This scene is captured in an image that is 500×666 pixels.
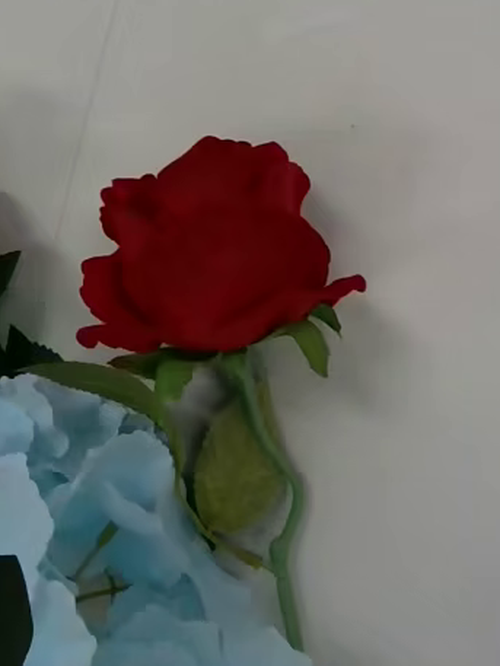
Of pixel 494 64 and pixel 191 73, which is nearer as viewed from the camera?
pixel 494 64

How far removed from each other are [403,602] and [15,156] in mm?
241

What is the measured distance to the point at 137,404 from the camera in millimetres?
202

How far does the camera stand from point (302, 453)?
218 mm

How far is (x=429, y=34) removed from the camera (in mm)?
192

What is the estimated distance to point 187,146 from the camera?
0.736 feet

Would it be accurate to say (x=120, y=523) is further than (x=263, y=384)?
No

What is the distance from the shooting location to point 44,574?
149 millimetres

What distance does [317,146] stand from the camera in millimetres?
208

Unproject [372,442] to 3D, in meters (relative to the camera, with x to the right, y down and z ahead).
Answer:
(0.044, 0.039, 0.209)

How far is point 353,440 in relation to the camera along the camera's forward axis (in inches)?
8.33

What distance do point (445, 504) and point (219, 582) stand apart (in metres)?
0.08

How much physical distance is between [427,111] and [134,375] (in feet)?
0.45

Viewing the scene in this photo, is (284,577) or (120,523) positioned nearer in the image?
(120,523)

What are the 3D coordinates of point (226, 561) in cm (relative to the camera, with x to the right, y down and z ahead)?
(-0.9, 8.8, 22.8)

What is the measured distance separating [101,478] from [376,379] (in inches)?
3.90

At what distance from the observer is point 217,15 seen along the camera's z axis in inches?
8.51

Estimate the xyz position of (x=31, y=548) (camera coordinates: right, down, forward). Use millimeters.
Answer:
(-55, 55, 150)

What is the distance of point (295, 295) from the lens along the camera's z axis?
0.17 m

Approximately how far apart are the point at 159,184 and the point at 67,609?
4.46 inches
